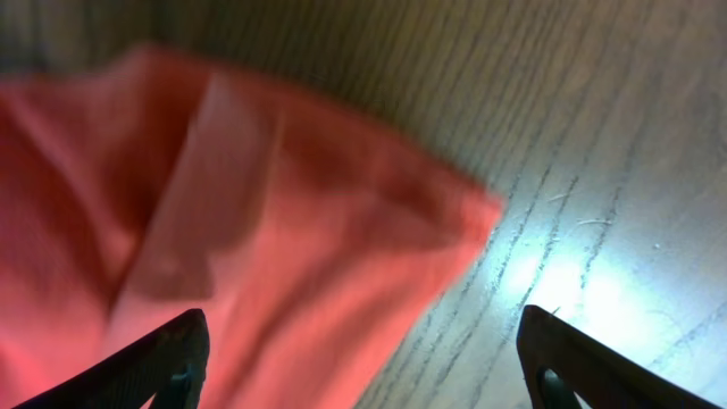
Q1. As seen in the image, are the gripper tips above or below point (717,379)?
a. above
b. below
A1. a.

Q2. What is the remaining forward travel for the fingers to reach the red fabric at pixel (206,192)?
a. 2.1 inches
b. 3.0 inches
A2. a.

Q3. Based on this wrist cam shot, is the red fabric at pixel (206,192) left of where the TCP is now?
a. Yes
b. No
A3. a.

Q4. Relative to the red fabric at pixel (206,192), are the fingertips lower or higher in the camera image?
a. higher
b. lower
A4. b.

